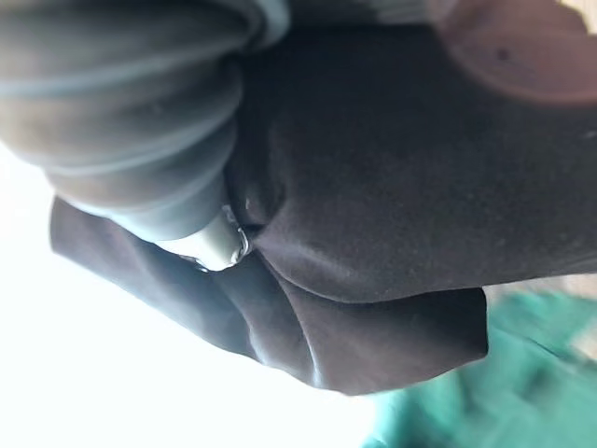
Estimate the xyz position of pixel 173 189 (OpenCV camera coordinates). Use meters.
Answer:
(-0.027, -0.011, 0.065)

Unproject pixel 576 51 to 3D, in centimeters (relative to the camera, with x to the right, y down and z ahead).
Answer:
(9.5, -6.1, 9.0)

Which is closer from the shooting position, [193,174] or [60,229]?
[193,174]

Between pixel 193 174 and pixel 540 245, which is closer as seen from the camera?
pixel 193 174

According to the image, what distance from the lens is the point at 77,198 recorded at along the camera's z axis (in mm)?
65

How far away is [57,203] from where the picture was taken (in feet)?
0.32

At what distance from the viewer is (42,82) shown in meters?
0.04

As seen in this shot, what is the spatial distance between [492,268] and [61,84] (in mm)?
125

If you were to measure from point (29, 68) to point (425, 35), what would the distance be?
0.09 metres

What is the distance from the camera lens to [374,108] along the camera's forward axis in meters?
0.08

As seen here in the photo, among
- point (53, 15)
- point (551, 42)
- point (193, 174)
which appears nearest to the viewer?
point (53, 15)

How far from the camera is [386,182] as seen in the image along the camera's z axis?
8.1 cm

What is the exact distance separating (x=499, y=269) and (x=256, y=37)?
0.352ft

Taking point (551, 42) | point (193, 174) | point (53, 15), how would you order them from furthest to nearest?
point (551, 42) > point (193, 174) > point (53, 15)

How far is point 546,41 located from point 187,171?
12.0 centimetres

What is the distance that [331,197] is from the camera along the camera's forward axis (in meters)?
0.07

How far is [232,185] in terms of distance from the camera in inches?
3.06

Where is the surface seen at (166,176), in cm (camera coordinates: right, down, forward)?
(-2.8, -1.3, 6.3)

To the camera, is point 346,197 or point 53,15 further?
point 346,197

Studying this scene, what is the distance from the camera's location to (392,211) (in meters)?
0.07

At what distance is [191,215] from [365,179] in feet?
0.15

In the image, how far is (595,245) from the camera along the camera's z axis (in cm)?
7.9
